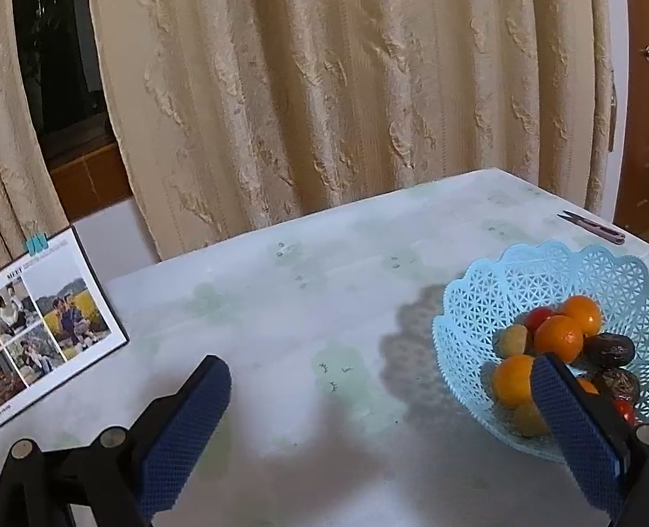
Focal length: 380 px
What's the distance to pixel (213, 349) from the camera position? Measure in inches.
Approx. 14.0 in.
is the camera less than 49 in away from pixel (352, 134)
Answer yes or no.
Yes.
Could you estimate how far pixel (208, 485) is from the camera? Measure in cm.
Approx. 23.1 cm.
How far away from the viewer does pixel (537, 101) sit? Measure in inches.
Approx. 28.7 in.
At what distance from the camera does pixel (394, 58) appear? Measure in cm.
Approx. 59.2 cm.
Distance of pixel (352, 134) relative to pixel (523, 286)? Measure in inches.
Approx. 21.2 in.
